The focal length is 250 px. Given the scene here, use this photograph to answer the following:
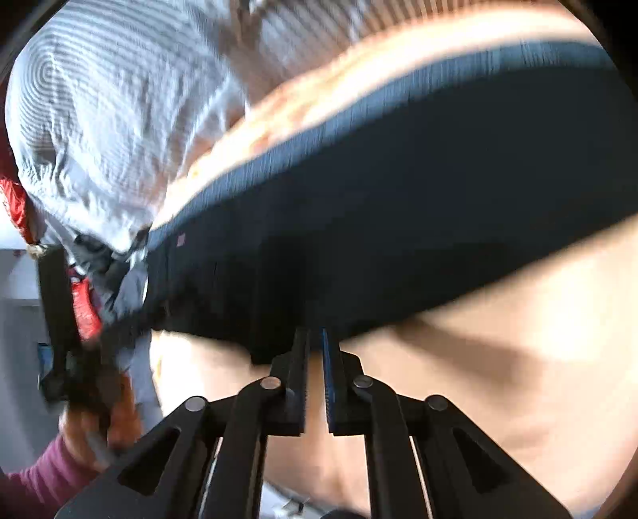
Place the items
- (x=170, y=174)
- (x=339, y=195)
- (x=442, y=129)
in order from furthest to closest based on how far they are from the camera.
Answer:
1. (x=170, y=174)
2. (x=339, y=195)
3. (x=442, y=129)

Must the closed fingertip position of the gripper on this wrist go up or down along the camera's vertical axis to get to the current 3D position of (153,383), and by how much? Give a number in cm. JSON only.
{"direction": "down", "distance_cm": 19.0}

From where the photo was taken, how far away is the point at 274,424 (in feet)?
0.215

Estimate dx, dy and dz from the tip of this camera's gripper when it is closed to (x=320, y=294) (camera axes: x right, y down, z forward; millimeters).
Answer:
(4, -20, 42)

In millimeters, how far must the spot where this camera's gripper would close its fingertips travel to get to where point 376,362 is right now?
43

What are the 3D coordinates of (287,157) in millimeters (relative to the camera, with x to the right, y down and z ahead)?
(-25, -114, 229)

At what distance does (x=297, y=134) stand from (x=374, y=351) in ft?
0.718

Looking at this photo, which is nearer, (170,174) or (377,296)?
(377,296)

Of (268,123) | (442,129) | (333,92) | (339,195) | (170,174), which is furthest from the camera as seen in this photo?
(170,174)

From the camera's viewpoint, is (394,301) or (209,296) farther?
(209,296)

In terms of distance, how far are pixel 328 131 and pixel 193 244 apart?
0.698ft

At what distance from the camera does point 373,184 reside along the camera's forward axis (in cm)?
16.1

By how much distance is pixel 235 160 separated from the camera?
291 millimetres

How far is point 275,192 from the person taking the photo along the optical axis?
224 millimetres

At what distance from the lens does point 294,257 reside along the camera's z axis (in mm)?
191

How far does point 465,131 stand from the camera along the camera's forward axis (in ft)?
0.392

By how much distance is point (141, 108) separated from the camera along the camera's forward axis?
0.728 ft

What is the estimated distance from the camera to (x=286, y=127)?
25.2 centimetres

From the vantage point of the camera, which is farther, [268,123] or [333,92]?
[268,123]

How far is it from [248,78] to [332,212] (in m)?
0.202

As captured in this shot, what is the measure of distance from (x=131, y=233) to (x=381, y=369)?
1.967 ft

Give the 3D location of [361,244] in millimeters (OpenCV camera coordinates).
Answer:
(32, -17, 160)

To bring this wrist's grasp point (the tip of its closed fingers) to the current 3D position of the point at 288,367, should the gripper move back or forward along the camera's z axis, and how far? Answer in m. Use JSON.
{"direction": "back", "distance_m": 0.039}

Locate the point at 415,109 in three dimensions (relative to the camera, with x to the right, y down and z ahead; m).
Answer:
(0.078, -0.122, 0.144)

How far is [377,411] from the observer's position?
0.208 feet

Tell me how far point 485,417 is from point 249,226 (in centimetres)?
24.5
